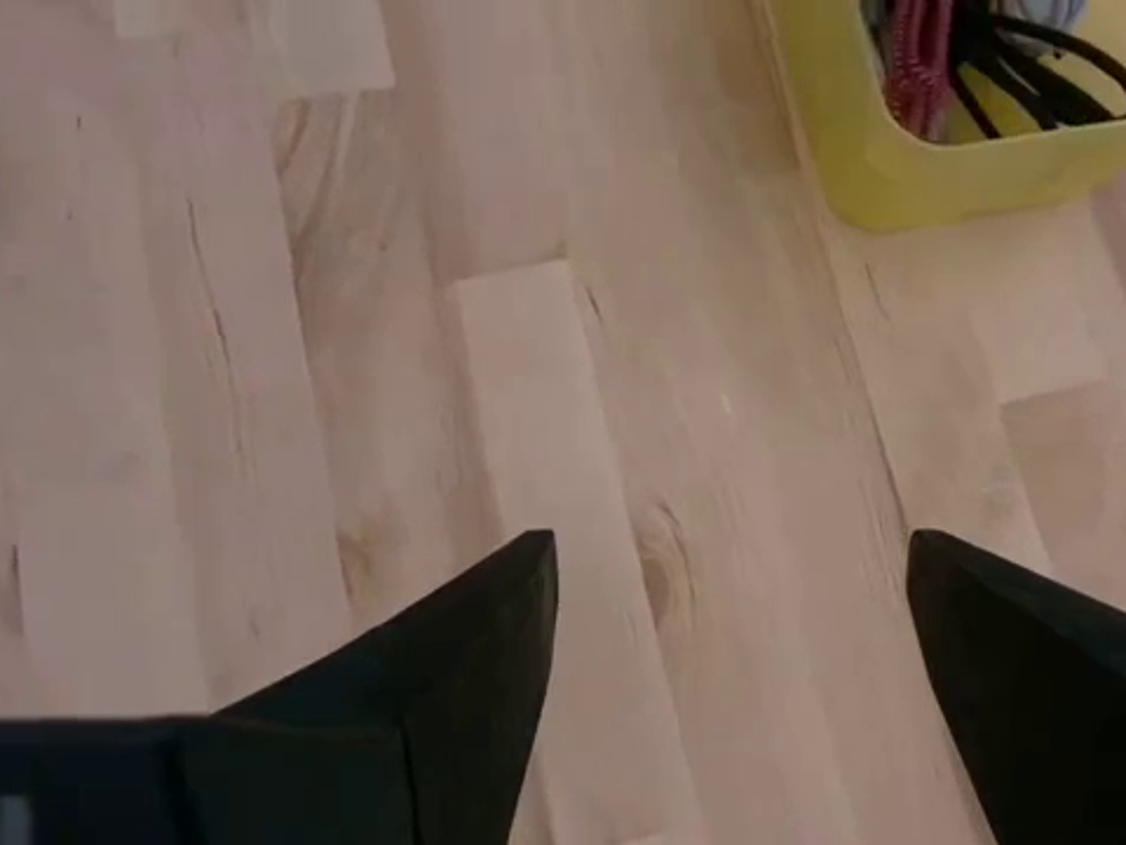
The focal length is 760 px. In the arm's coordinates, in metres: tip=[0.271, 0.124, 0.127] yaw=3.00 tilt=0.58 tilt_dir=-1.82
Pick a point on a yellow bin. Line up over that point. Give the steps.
Yellow bin: pixel (904, 184)
Spot straight below the gripper: (670, 579)
Offset right in the image: about 0.071 m
Offset up in the image: about 0.123 m
Image right, in the arm's axes = (cos(yaw), sin(yaw)) = (cos(3.00), sin(3.00)) = (-0.990, 0.141)
Image up, in the arm's axes = (-sin(yaw), cos(yaw)) = (-0.141, -0.990)
Move = offset right * image right + offset up * image up = 0.071 * (-0.990, 0.141) + 0.123 * (-0.141, -0.990) = (-0.088, -0.112) m
New position = tip + move = (0.271, 0.124) + (-0.088, -0.112) = (0.183, 0.012) m
Length of the move = sqrt((-0.088)^2 + (-0.112)^2) = 0.142 m
Lined up before the move (within 0.02 m)? 0.142 >= 0.02, so no
